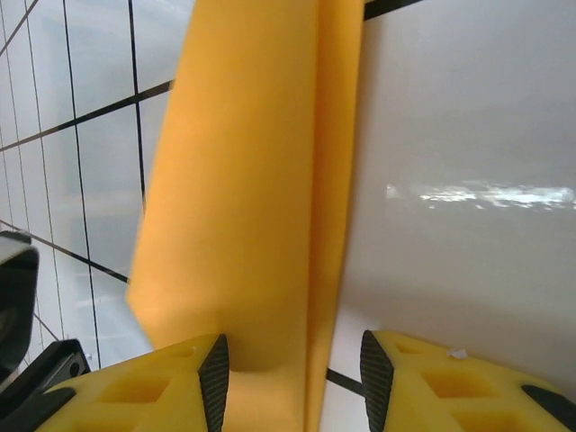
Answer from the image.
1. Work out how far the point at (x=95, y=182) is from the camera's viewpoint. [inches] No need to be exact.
9 inches
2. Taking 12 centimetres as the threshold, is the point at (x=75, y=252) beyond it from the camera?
yes
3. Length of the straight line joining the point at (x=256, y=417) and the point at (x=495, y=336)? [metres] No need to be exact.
0.08 metres
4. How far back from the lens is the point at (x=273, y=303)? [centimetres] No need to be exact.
10 centimetres
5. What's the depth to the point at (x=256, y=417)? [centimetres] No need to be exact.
11 centimetres
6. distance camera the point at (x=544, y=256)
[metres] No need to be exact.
0.07 metres
